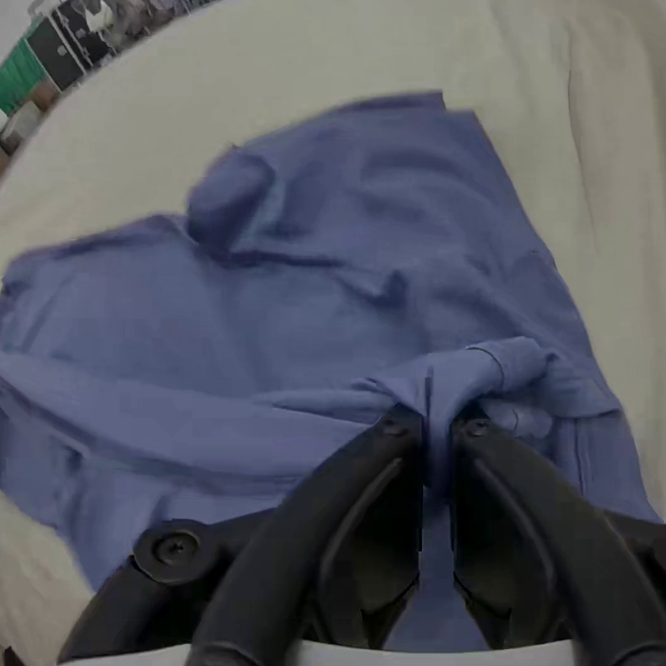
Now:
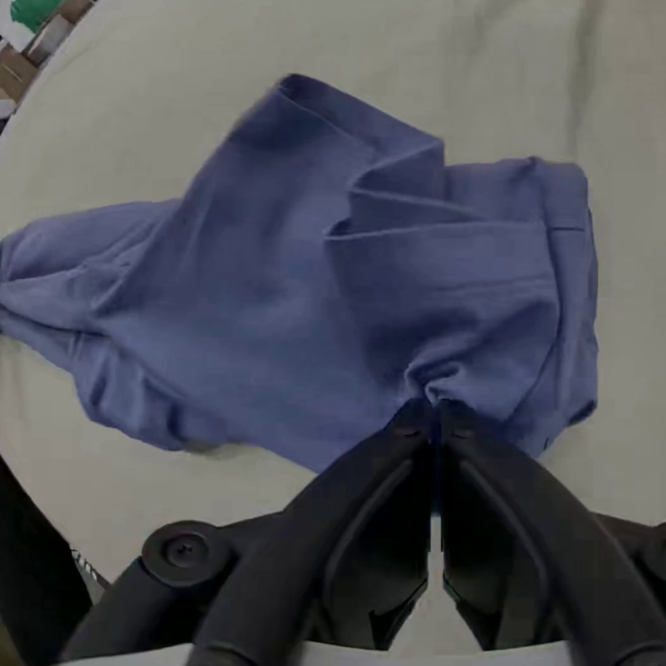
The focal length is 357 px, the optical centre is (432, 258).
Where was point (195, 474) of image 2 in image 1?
out of view
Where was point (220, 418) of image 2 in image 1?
moved
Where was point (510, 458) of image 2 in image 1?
on the gripper
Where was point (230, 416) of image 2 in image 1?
moved
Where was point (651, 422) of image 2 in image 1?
out of view
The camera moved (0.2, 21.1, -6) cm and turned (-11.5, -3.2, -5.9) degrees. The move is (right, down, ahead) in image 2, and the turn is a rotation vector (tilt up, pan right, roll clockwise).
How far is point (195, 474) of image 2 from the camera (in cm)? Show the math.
In image 1: out of view, so can't triangulate
Depth by eye ~ 13.6 cm
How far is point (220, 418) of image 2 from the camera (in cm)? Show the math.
In image 1: it moved, so can't triangulate
Depth by eye ~ 11.1 cm
